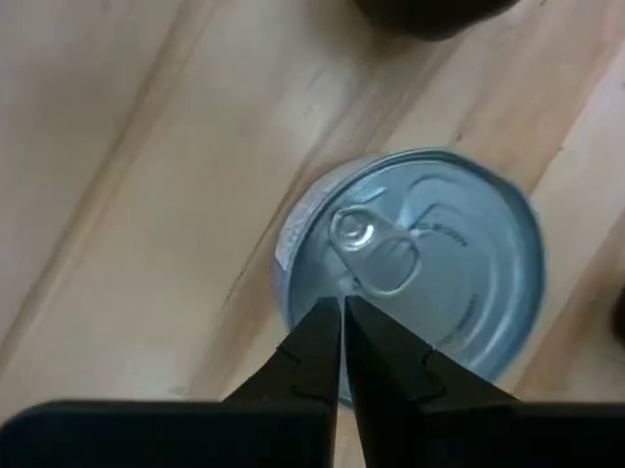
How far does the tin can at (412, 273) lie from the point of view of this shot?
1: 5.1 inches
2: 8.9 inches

1: 5.1 inches

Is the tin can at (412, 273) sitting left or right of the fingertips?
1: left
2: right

2: right

